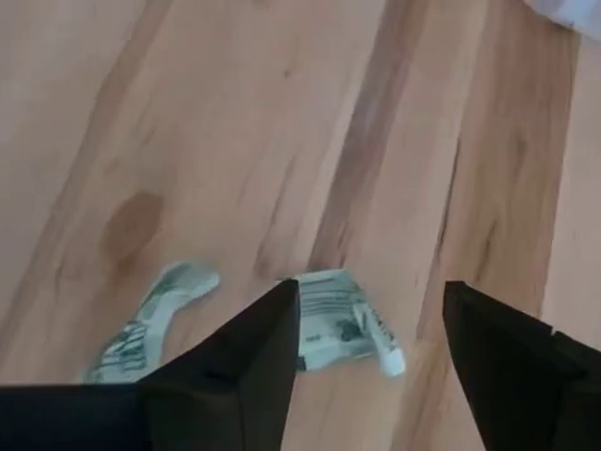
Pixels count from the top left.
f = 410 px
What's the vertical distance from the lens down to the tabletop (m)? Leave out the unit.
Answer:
0.150
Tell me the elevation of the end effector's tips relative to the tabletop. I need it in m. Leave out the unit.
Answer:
0.040
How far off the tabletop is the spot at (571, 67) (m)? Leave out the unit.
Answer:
0.000
